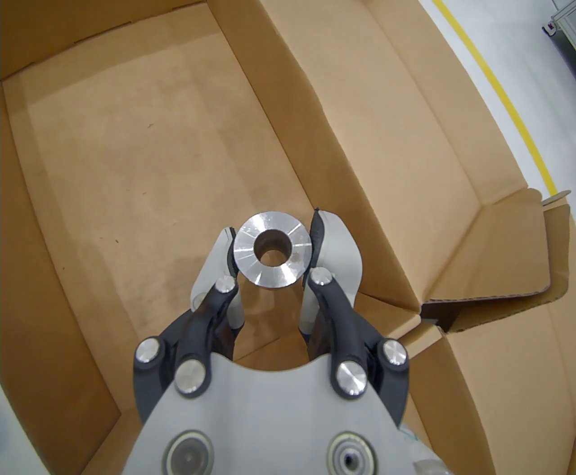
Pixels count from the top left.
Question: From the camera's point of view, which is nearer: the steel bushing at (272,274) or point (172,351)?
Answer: Point (172,351).

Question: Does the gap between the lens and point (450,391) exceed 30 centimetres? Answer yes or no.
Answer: no

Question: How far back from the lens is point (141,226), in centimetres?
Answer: Close to 16.7 centimetres.

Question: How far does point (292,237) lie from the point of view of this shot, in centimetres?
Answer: It's 11.3 centimetres away.

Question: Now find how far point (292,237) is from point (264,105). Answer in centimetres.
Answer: Estimated: 13.3 centimetres.

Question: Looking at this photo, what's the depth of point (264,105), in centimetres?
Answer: 18.3 centimetres or so.

